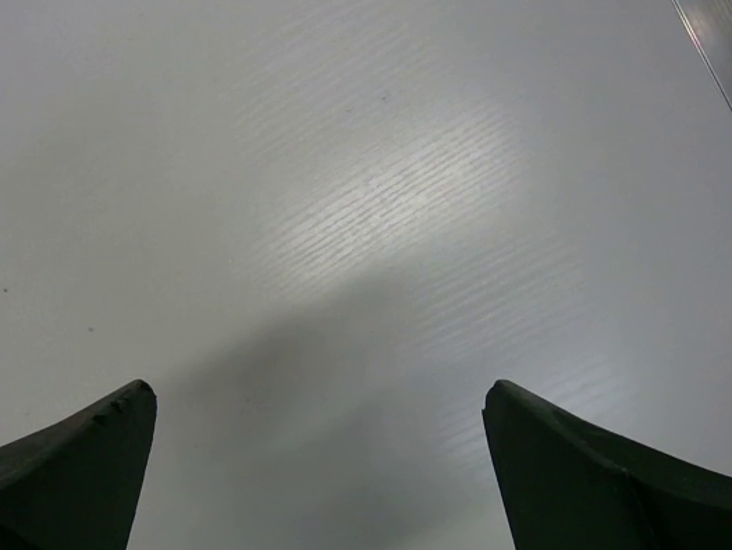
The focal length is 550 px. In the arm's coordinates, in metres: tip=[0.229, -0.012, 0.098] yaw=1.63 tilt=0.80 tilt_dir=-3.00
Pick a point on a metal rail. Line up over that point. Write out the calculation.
Metal rail: pixel (720, 25)
Going straight down, the gripper lands at: (341, 344)
Offset right in the picture ≈ 0.175 m
Offset up in the picture ≈ 0.144 m
Picture right, in the arm's axes = (cos(yaw), sin(yaw)) = (cos(1.63), sin(1.63)) = (-0.059, 0.998)
Picture up, in the arm's axes = (-sin(yaw), cos(yaw)) = (-0.998, -0.059)
Move = offset right × picture right + offset up × picture up = 0.175 × (-0.059, 0.998) + 0.144 × (-0.998, -0.059) = (-0.154, 0.166) m
Goal = tip + move = (0.229, -0.012) + (-0.154, 0.166) = (0.075, 0.154) m
Distance to move = √((-0.154)² + 0.166²) = 0.226 m
Lined up before the move (within 0.02 m)? 0.226 ≥ 0.02, so no
